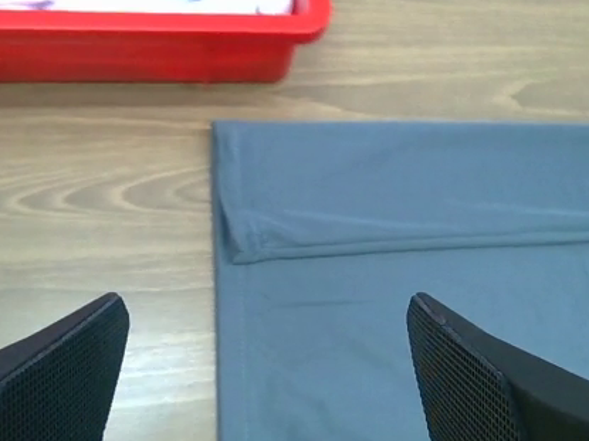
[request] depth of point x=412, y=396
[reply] I'd estimate 33.9 centimetres.
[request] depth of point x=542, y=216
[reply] I'd estimate 39.9 centimetres.
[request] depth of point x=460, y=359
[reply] I'd estimate 10.8 centimetres.
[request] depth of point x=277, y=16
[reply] I'd estimate 33.2 centimetres.
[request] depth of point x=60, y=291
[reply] I'd estimate 32.9 centimetres.
